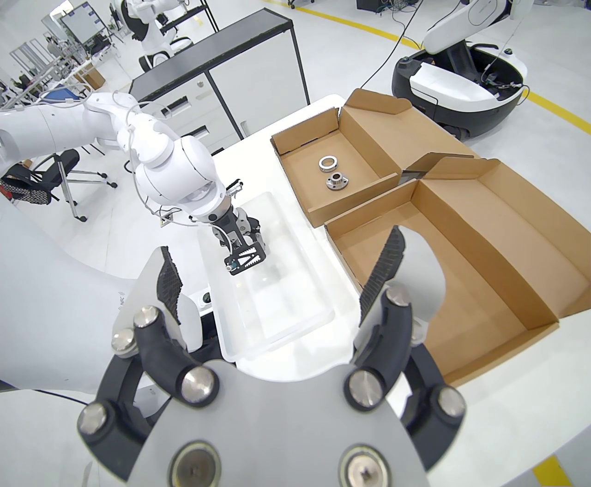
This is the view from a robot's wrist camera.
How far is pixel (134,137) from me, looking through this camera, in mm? 325mm
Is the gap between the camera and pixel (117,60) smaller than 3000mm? No
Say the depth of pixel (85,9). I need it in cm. 323.3cm
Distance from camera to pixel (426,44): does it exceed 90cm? Yes
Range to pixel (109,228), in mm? 2051mm
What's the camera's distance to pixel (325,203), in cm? 47.8cm
